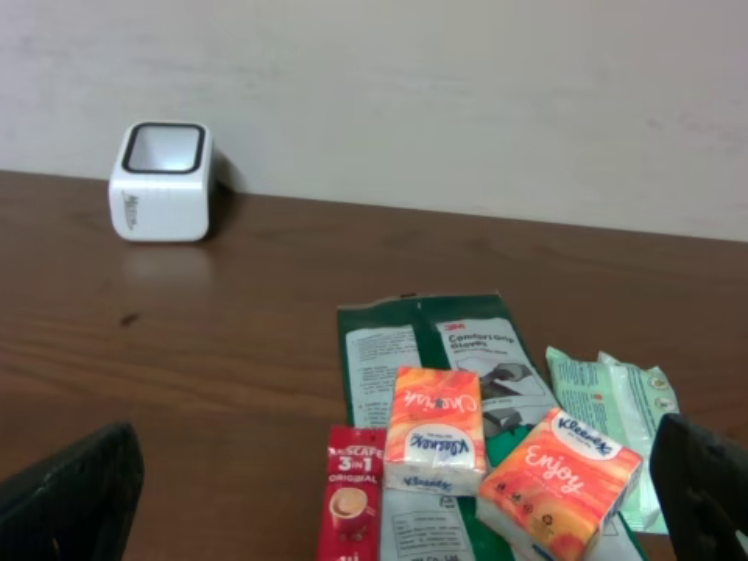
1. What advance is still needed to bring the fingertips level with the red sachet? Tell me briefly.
About 11.5 centimeters.
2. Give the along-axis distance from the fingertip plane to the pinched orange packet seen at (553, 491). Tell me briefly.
Around 10.3 centimeters to go.
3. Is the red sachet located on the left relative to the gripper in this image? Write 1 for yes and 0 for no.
1
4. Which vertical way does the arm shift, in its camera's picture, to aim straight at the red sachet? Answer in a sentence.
Go down.
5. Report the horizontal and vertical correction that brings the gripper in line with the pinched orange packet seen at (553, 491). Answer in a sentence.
Adjust 7.8 centimeters to the right and 11.9 centimeters down.
